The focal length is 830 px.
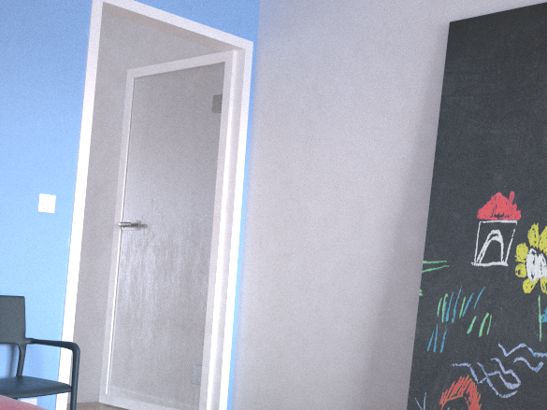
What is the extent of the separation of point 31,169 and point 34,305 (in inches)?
23.7

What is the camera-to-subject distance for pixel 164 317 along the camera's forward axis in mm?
4732

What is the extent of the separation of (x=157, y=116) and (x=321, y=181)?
4.27 ft

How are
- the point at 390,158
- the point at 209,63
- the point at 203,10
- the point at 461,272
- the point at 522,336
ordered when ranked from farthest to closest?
the point at 209,63 → the point at 203,10 → the point at 390,158 → the point at 461,272 → the point at 522,336

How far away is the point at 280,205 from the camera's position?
4363 mm

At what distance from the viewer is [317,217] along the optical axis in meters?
4.16

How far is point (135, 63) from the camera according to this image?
548 centimetres

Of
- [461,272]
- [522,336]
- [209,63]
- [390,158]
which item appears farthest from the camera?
[209,63]

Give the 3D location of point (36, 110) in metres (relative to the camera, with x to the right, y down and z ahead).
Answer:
(-1.05, -0.42, 3.68)

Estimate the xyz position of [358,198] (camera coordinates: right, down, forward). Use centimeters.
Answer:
(41, -3, 399)

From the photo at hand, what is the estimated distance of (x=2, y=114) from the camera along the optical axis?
3.56 m

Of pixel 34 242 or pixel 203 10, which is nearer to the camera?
pixel 34 242

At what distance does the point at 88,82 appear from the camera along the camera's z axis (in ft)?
12.6

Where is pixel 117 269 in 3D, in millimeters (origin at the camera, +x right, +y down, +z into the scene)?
(-955, 395, 5055)

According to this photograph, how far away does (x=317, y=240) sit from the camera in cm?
415

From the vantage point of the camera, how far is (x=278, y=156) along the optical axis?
14.5 ft

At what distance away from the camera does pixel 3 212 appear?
11.7 feet

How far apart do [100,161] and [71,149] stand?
1.86 m

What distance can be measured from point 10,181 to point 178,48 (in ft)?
6.18

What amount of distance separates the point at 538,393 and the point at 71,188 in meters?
2.18

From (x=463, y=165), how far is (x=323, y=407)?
137cm

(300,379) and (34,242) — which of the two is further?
(300,379)

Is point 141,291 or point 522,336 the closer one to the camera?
point 522,336
